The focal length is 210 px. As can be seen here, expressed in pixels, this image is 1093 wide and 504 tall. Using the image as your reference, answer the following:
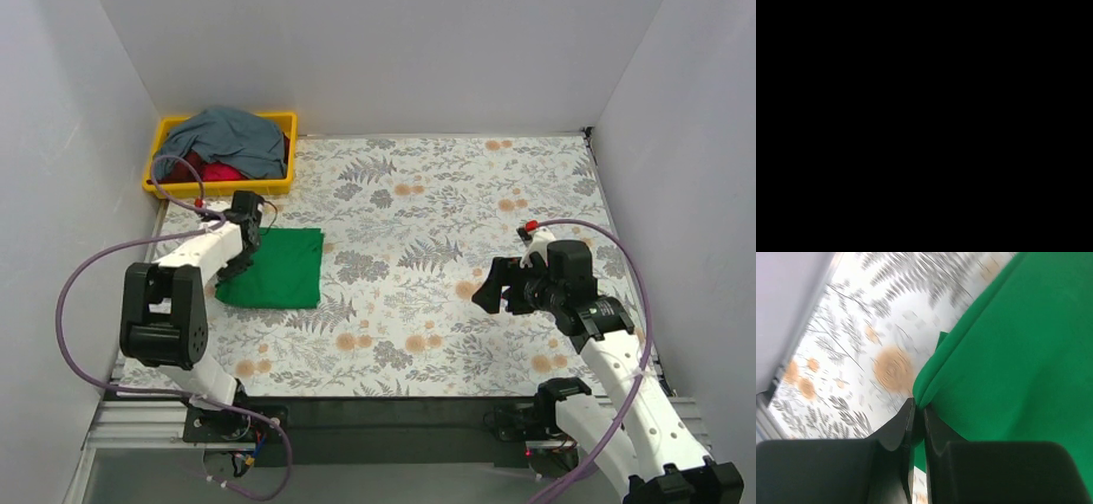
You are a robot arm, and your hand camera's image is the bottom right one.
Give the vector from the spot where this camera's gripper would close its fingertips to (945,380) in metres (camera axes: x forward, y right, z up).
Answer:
(0.002, 0.020, 0.018)

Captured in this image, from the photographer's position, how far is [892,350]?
203 mm

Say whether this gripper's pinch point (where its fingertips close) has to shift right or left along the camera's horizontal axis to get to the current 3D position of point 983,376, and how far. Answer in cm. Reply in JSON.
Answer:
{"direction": "right", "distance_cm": 4.9}

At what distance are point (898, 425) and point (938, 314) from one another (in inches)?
4.47

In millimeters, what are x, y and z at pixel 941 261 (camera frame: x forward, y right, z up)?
(164, 17, 95)

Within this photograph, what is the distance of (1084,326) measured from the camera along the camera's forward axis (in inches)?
5.19

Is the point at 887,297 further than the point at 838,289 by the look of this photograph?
No

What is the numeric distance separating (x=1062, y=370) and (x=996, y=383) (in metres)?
0.045

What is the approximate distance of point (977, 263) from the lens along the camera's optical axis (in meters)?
0.154

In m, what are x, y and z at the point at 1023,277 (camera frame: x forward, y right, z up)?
(0.136, 0.069, 0.068)

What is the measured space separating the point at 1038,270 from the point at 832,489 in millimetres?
161

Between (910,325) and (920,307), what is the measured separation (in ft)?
0.059

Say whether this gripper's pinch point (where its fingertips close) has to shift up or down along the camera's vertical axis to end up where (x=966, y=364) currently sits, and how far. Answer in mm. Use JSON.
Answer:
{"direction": "up", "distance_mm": 30}

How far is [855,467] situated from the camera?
0.034 m

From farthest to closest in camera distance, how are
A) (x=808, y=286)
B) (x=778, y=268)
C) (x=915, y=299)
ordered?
1. (x=808, y=286)
2. (x=778, y=268)
3. (x=915, y=299)

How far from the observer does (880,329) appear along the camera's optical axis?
0.667ft

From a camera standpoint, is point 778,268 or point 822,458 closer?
point 822,458

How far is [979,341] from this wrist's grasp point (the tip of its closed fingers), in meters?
0.065

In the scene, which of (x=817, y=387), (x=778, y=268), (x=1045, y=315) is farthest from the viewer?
(x=817, y=387)

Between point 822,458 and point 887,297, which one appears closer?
point 822,458

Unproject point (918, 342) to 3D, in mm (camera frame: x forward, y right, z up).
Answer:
(189, -2, 34)

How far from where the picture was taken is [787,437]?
0.324 metres

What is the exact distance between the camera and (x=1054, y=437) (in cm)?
14.5

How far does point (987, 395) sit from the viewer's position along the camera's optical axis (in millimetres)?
154

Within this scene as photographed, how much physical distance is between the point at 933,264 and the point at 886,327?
0.227 feet

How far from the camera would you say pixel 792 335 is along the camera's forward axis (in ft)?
0.891

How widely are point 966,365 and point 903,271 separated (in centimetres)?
10.1
